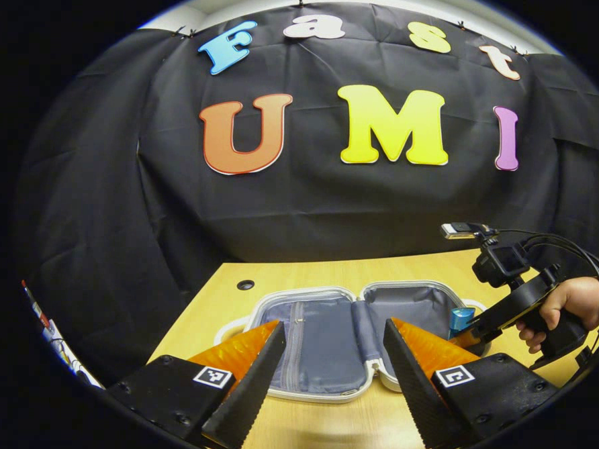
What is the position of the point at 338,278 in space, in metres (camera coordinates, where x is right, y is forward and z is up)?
(0.100, 0.531, -0.160)

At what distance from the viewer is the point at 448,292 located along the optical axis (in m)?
0.318

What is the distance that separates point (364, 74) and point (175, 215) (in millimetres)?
780

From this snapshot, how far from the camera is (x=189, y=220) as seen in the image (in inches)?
25.70

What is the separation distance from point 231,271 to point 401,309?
49.6cm

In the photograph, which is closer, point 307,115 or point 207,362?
point 207,362

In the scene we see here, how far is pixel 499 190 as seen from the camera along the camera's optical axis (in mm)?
496

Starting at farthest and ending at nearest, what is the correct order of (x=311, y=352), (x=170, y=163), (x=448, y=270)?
(x=170, y=163), (x=448, y=270), (x=311, y=352)

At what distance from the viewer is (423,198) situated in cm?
55.5

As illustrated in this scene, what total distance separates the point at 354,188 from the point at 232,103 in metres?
0.493

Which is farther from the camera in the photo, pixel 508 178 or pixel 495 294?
pixel 508 178

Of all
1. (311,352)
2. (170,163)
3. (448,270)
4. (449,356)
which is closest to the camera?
(449,356)

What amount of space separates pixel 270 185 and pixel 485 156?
712 millimetres

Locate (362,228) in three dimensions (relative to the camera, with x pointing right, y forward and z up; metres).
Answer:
(0.185, 0.610, -0.013)

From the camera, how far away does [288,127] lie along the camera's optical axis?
55.2 cm

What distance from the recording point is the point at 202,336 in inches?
13.43

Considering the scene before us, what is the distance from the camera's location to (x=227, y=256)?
0.683 metres

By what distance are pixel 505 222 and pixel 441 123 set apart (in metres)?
0.500

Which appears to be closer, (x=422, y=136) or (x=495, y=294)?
(x=495, y=294)

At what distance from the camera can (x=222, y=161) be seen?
0.592m

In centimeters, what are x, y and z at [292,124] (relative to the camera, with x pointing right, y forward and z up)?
(-3.2, 54.8, 32.3)

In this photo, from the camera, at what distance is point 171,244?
666mm

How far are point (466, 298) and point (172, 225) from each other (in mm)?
889
